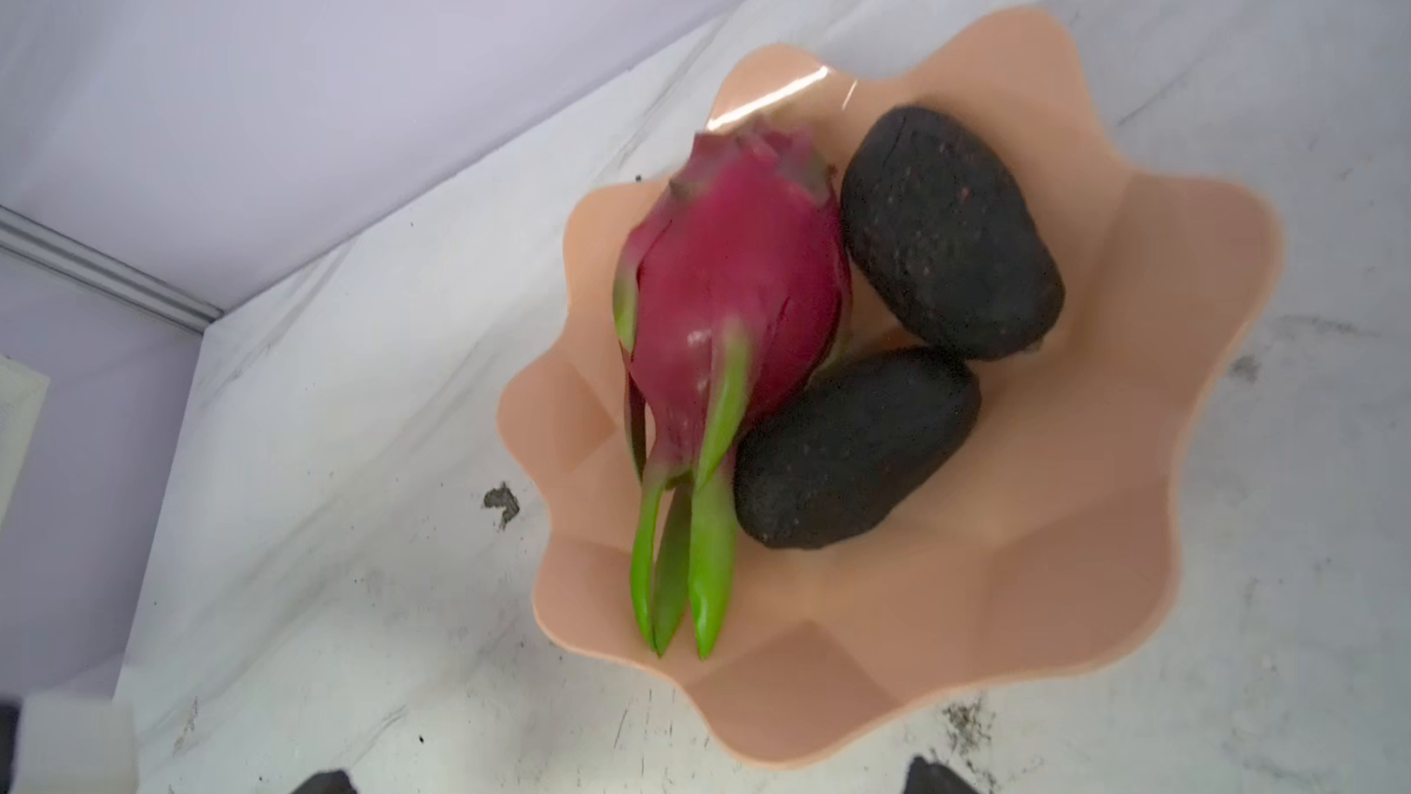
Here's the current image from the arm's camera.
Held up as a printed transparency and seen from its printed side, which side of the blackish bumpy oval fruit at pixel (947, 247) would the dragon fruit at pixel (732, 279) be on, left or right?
left
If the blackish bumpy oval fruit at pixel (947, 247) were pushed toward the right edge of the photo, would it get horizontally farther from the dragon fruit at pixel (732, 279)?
yes
